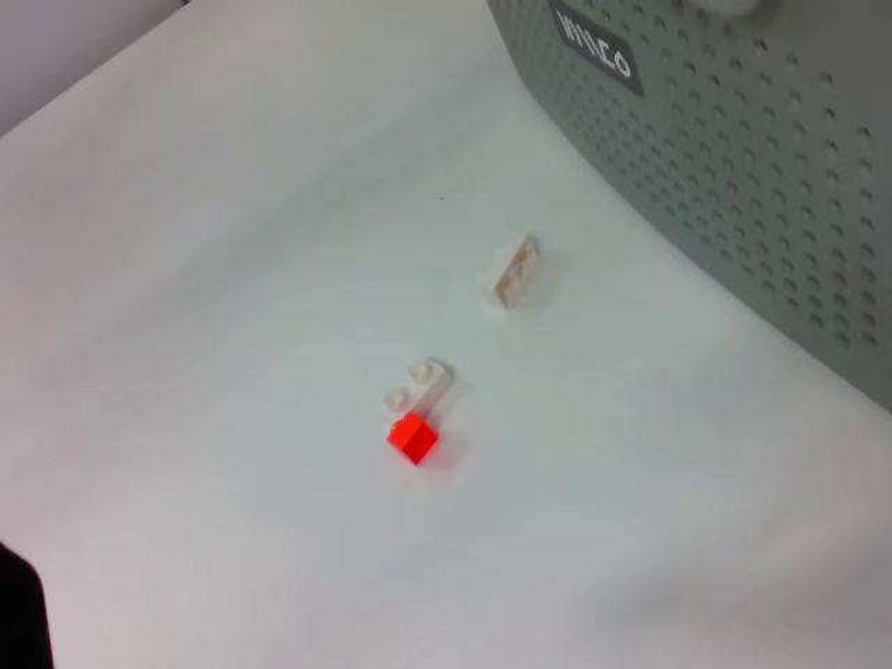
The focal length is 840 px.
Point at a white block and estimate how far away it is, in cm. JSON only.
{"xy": [516, 264], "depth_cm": 37.3}
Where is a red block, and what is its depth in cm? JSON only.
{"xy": [413, 438], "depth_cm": 33.5}
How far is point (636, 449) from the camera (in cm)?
31.2
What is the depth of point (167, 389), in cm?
43.5
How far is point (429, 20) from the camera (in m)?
0.525
